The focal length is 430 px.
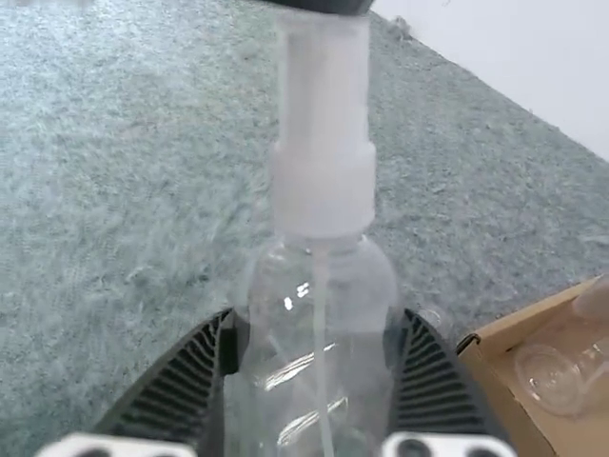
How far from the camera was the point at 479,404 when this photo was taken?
8.3 centimetres

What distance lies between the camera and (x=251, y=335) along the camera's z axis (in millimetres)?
124

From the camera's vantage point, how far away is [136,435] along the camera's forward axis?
2.97 inches

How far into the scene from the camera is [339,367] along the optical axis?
124 mm

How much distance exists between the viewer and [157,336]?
0.684 feet

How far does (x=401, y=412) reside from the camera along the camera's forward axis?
0.082 meters

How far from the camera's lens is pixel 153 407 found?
0.268ft

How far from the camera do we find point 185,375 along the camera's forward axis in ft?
0.302

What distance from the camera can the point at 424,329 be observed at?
0.108m

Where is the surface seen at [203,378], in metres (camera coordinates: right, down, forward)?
(-0.023, 0.032, 0.092)

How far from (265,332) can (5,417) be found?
141 millimetres

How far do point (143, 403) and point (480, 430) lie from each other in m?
0.062

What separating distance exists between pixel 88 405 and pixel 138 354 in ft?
0.092

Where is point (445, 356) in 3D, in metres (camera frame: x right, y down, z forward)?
(0.030, 0.029, 0.098)

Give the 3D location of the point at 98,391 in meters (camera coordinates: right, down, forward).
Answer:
(-0.095, 0.072, 0.191)
